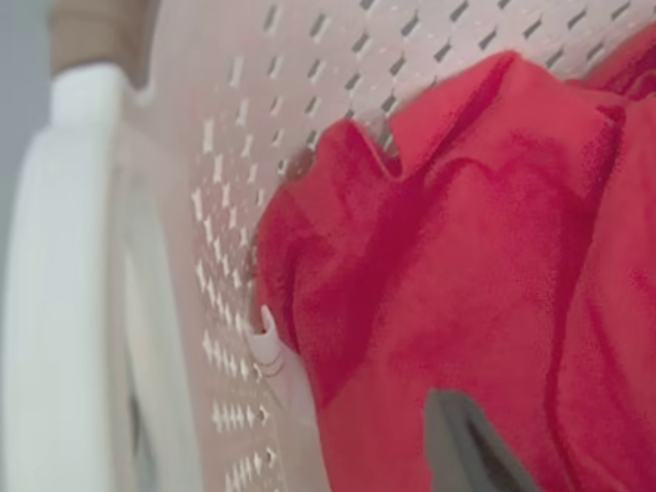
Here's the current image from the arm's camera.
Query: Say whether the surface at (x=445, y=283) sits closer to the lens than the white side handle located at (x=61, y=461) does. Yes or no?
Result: No
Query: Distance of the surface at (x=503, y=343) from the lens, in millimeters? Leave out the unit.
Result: 191
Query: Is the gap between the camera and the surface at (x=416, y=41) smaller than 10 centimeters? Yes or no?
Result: No
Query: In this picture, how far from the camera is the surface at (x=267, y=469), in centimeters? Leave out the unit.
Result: 16.3
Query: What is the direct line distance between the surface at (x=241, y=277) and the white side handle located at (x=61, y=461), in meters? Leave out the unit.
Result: 0.113
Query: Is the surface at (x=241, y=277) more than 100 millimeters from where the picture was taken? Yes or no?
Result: Yes
